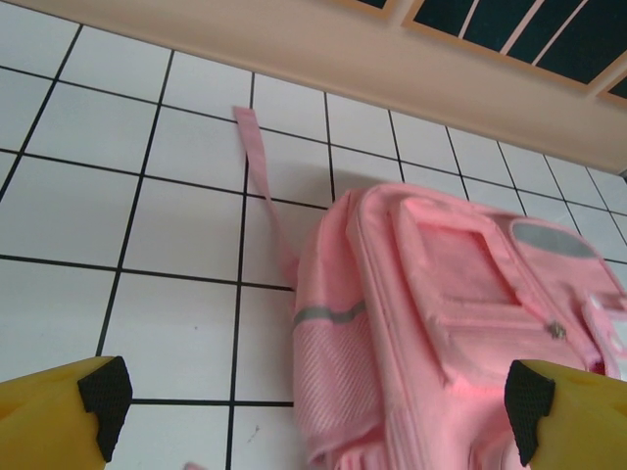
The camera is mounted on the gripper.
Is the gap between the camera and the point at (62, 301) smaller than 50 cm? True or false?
True.

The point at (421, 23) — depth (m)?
0.487 m.

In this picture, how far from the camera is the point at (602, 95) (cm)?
59.7 cm.

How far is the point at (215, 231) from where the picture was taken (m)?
0.366 m.

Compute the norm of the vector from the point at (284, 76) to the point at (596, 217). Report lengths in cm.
53.3 cm.

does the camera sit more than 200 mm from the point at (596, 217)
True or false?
True.

